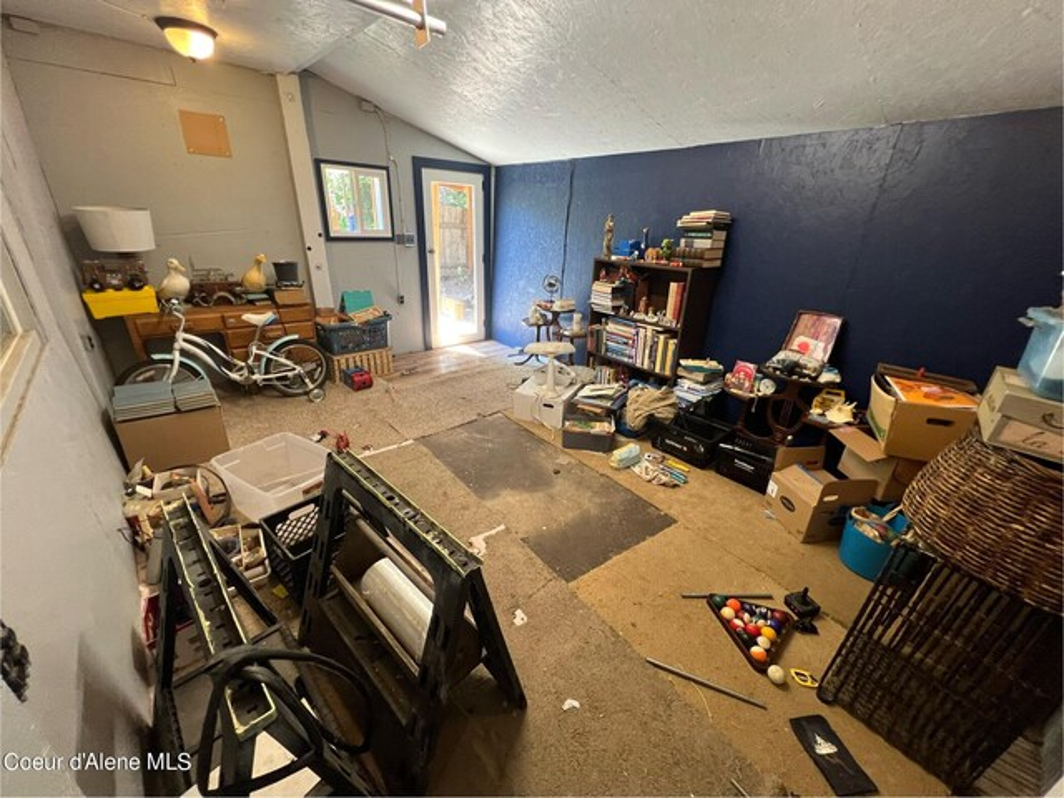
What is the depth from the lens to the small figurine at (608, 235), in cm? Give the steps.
Edge pixels: (610, 213), (606, 257)
Real span parallel to the image plane ≈ 34.8 cm
Span in the image = √((610 - 606)² + (257 - 213)²) = 44 px
Focal length ≈ 420 px
Depth = focal length · real span / span in the image = 420 · 34.8 / 44 = 332.2 cm
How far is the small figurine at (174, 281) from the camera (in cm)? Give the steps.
Edge pixels: (174, 258), (174, 299)
Real span parallel to the image plane ≈ 29.5 cm
Span in the image = 299 - 258 = 41 px
Depth = focal length · real span / span in the image = 420 · 29.5 / 41 = 302.2 cm
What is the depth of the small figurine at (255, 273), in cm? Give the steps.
Edge pixels: (258, 253), (259, 293)
Real span parallel to the image plane ≈ 32.0 cm
Span in the image = √((259 - 258)² + (293 - 253)²) = 40 px
Depth = focal length · real span / span in the image = 420 · 32.0 / 40 = 336.0 cm
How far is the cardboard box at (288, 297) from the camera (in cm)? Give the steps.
Edge pixels: (271, 297), (309, 295)
Real span parallel to the image plane ≈ 31.3 cm
Span in the image = √((309 - 271)² + (297 - 295)²) = 38 px
Depth = focal length · real span / span in the image = 420 · 31.3 / 38 = 345.9 cm
